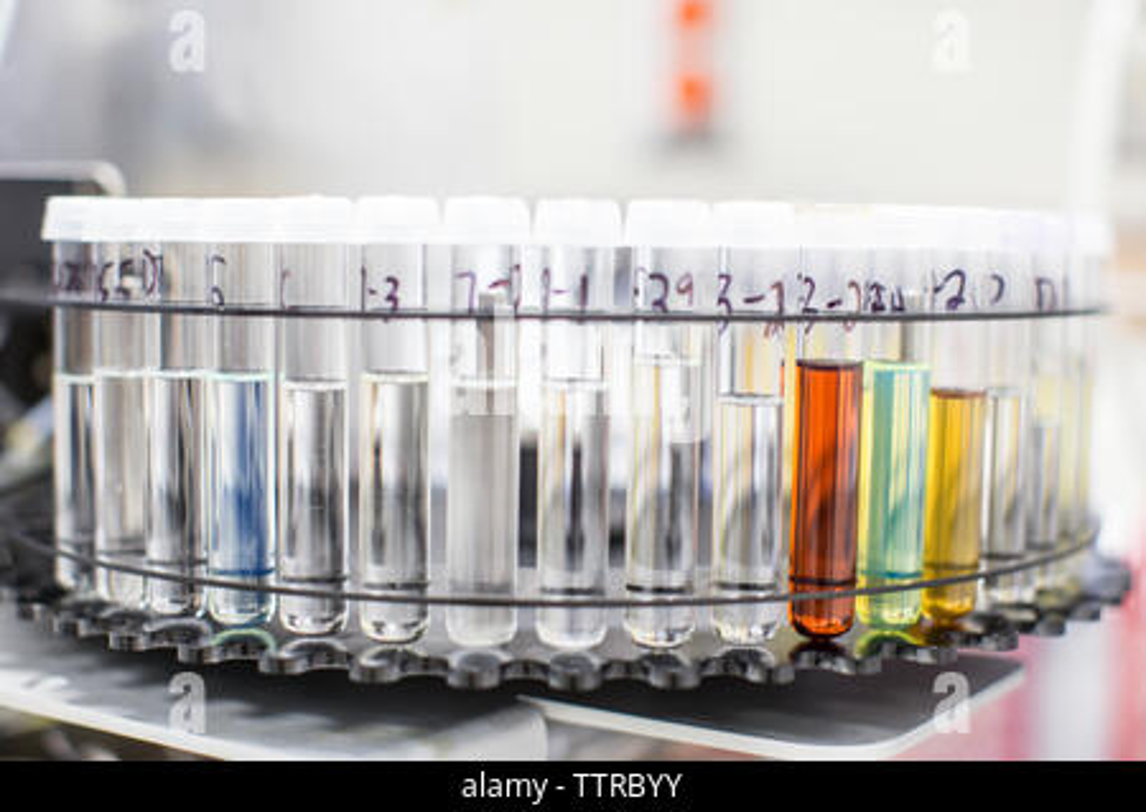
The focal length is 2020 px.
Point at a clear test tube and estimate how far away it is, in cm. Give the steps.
Pixel: (485, 416)
Edge pixels: (480, 645), (485, 197)
Size in the image = √((485 − 480)² + (645 − 197)²) = 448 px
Real size ≈ 10.5 cm
Distance = focal length × real size / size in the image = 2020 × 10.5 / 448 = 47.3 cm
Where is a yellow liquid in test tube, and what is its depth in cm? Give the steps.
Pixel: (953, 500)
Edge pixels: (948, 619), (958, 390)
Size in the image = √((958 − 948)² + (619 − 390)²) = 229 px
Real size ≈ 5.8 cm
Distance = focal length × real size / size in the image = 2020 × 5.8 / 229 = 51.2 cm
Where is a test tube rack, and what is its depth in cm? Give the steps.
Pixel: (513, 515)
Edge pixels: (1, 507), (1070, 469)
Size in the image = √((1070 − 1)² + (507 − 469)²) = 1070 px
Real size ≈ 25.4 cm
Distance = focal length × real size / size in the image = 2020 × 25.4 / 1070 = 48.0 cm
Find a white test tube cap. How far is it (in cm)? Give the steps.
Pixel: (668, 225)
Edge pixels: (625, 222), (711, 225)
Size in the image = √((711 − 625)² + (225 − 222)²) = 86 px
Real size ≈ 2.0 cm
Distance = focal length × real size / size in the image = 2020 × 2.0 / 86 = 47.0 cm
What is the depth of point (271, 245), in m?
0.489
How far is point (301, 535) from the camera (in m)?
0.485
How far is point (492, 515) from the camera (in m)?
0.475
